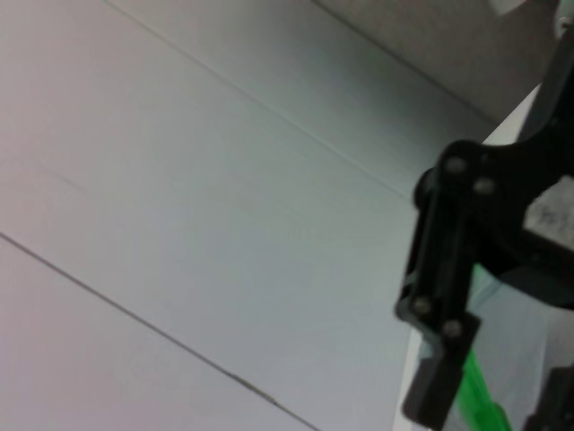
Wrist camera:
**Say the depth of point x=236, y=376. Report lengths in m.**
0.488

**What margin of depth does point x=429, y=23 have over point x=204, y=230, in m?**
0.402

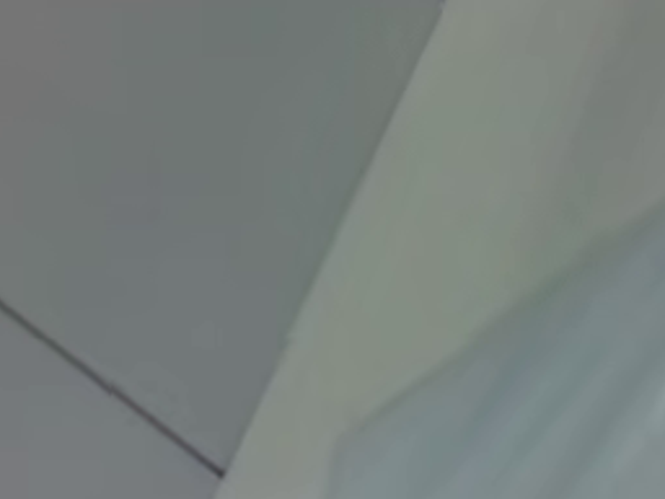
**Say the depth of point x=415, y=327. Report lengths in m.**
0.533

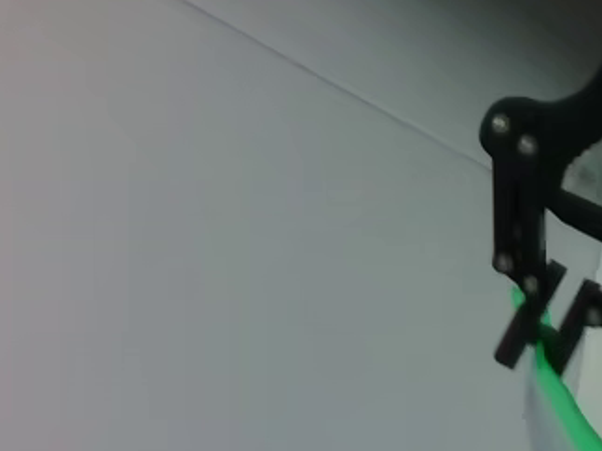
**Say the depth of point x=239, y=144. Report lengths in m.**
0.710

